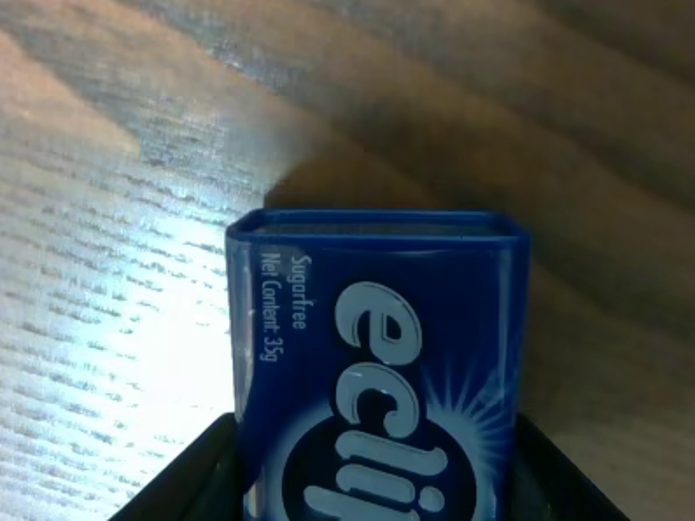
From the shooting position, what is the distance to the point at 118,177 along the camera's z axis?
0.094m

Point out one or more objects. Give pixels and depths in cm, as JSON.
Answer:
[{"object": "blue Eclipse pack", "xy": [380, 348], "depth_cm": 7.2}]

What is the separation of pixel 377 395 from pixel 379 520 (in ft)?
0.057

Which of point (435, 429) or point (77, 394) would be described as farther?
point (77, 394)

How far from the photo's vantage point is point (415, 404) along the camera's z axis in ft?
0.240

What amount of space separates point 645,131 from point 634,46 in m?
0.013

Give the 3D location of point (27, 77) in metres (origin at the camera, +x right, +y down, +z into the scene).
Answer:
(-0.051, -0.029, 0.091)

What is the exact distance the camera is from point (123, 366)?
0.338 ft

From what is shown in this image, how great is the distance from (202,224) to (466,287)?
47 millimetres

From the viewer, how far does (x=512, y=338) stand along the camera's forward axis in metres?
0.071

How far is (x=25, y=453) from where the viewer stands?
110 mm

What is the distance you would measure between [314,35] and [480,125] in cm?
2.9

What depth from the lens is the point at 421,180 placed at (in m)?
0.090

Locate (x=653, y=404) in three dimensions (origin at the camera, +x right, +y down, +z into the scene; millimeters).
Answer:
(53, 25, 97)

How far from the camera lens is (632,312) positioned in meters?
0.093

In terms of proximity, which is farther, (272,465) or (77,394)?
(77,394)

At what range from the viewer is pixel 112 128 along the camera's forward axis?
0.092 m

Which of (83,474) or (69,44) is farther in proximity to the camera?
(83,474)
